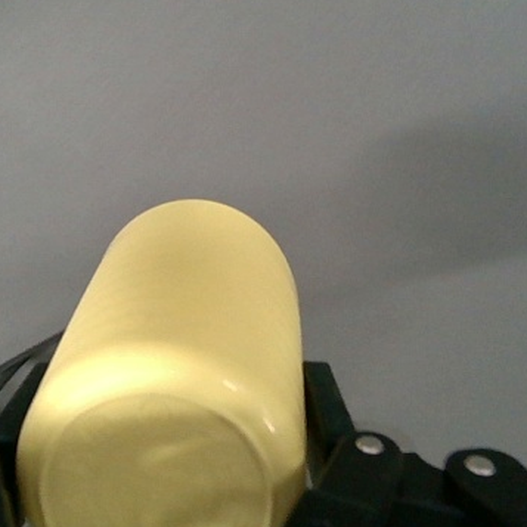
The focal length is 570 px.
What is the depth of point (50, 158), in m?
0.350
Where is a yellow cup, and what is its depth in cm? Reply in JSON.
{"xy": [163, 436], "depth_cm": 11.0}
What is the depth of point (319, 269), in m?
0.336
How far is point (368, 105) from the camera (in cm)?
30.4
